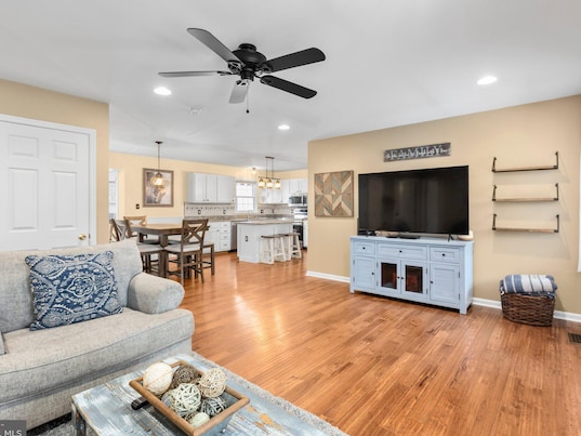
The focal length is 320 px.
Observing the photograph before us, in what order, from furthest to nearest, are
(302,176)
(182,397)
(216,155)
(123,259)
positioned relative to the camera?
(302,176) → (216,155) → (123,259) → (182,397)

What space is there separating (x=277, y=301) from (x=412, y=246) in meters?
1.84

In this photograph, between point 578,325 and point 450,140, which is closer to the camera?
point 578,325

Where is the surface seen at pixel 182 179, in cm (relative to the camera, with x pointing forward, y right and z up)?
(811, -274, 100)

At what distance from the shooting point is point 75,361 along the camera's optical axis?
1687 millimetres

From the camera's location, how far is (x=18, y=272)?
82.0 inches

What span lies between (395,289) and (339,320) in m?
1.14

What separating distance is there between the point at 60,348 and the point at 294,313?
2.31 metres

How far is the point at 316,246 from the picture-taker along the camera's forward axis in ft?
18.0

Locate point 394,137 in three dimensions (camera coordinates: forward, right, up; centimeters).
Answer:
(455, 151, 117)

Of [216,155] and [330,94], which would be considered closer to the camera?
[330,94]

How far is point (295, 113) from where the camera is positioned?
397cm

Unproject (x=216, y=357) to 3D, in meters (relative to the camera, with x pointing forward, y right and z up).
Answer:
(2.55, -0.58, -1.11)

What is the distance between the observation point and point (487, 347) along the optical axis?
2695 mm

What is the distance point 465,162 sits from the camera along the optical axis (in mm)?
3923

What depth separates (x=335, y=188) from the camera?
17.0ft

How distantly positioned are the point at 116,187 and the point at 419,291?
259 inches

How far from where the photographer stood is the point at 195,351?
8.74 feet

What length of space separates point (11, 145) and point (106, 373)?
2584 millimetres

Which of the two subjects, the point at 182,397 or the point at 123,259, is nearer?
the point at 182,397

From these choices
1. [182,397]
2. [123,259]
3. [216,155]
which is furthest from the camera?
[216,155]

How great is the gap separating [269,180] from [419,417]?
276 inches

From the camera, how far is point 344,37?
7.28 feet
